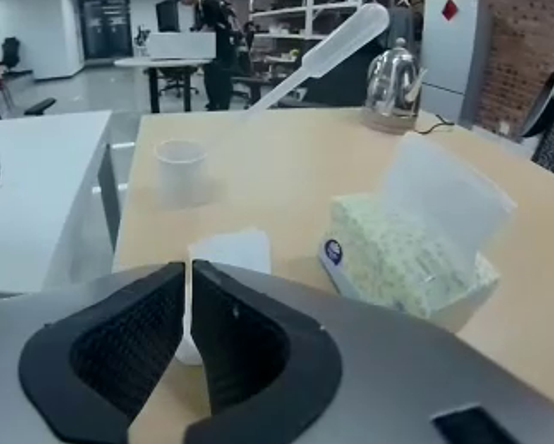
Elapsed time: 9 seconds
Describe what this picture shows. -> A black gripper is near a wooden-topped table that holds a tissue box, a clear plastic cup and a kettle, with a plastic dropper in view and an office-like room behind.
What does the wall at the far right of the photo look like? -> It has a reddish-brown brick pattern.
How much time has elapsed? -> 9 seconds
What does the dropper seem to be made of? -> Translucent plastic
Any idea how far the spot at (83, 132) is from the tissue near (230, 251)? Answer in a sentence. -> A string stretched from the spot at (83, 132) to the tissue near (230, 251) would measure 472 mm.
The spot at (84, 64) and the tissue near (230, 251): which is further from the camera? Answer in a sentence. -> Ranking the spot at (84, 64) and the tissue near (230, 251) by depth, the farther comes out as the spot at (84, 64).
